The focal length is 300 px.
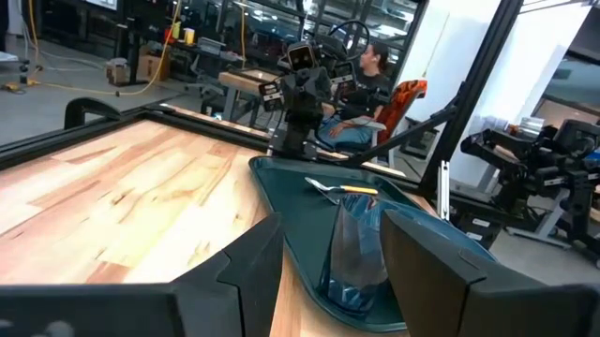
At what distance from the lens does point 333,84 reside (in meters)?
0.574

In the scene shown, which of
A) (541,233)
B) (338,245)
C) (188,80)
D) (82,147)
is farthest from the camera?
(188,80)

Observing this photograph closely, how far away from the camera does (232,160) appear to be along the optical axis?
647 millimetres

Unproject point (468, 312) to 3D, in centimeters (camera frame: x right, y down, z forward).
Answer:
(3.2, 2.7, 5.8)

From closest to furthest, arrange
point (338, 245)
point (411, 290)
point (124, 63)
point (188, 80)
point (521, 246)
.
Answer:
point (411, 290) → point (338, 245) → point (521, 246) → point (124, 63) → point (188, 80)

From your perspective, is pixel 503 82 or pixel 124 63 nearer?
pixel 503 82

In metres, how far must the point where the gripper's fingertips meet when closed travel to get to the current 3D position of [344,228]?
0.197

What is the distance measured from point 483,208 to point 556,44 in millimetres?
3771

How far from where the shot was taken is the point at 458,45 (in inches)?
161.90

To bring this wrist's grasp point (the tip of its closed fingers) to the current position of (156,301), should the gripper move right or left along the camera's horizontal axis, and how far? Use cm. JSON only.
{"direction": "left", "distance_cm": 2.8}

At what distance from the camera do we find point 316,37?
0.609 metres

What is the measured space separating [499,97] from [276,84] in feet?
13.016

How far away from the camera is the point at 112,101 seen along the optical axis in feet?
11.708

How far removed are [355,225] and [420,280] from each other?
0.223 meters

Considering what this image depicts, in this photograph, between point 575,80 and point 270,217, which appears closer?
point 270,217

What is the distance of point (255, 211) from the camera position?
1.572ft

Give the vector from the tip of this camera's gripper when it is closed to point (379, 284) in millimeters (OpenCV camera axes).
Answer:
(69, 97, 203)

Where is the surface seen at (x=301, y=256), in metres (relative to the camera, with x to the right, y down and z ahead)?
(-0.002, 0.113, 0.401)

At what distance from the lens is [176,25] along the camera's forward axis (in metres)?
3.702

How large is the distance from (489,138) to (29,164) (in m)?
0.974

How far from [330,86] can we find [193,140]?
1.106ft

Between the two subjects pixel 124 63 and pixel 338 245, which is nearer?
pixel 338 245

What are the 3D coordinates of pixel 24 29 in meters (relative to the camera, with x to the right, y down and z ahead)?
(-3.701, -1.898, 4.009)

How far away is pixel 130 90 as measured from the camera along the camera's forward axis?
4.157 m

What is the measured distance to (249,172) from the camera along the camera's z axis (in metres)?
0.615

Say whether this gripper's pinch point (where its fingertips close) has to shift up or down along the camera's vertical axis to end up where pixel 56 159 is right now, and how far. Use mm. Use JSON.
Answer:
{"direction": "up", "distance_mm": 37}

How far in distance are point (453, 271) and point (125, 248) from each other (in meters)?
0.353
